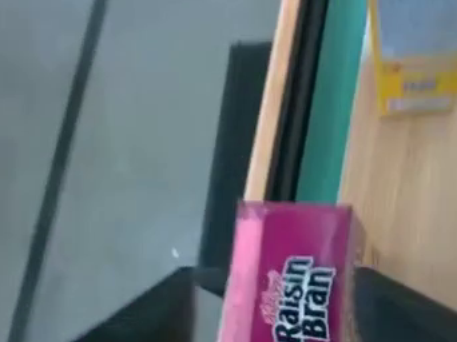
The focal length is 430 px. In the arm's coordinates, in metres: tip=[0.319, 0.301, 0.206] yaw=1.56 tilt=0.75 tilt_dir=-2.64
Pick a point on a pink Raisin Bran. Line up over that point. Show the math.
Pink Raisin Bran: at (289, 299)
Going straight down, the gripper lands at: (314, 297)
Gap right in the image ≈ -0.009 m
Gap up in the image ≈ 0.000 m
Image right, in the arm's axes = (cos(yaw), sin(yaw)) = (cos(1.56), sin(1.56)) = (0.011, 1.000)
Image up, in the arm's axes = (-sin(yaw), cos(yaw)) = (-1.000, 0.011)
Move = gap right * image right + gap up * image up = -0.009 * (0.011, 1.000) + 0.000 * (-1.000, 0.011) = (0.000, -0.009) m
Target = tip + move = (0.319, 0.301) + (0.000, -0.009) = (0.319, 0.292) m
Length of the move = sqrt(0.000^2 + (-0.009)^2) = 0.009 m
Lined up before moving (within 0.02 m)? 0.009 < 0.02, so yes
